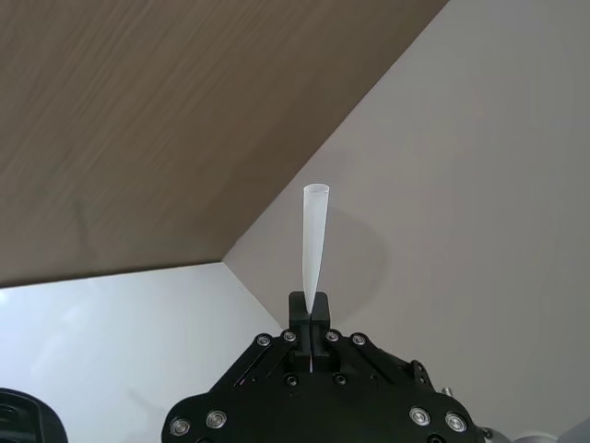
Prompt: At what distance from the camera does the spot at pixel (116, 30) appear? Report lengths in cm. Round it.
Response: 25

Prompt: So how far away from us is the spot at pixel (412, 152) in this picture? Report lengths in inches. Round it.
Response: 24

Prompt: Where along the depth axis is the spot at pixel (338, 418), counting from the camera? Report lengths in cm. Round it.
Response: 11

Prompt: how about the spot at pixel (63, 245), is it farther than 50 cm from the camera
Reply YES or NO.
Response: NO

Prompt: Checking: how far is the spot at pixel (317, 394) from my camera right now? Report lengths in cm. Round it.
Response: 11

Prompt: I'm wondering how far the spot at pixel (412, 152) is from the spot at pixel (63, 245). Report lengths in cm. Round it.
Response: 53

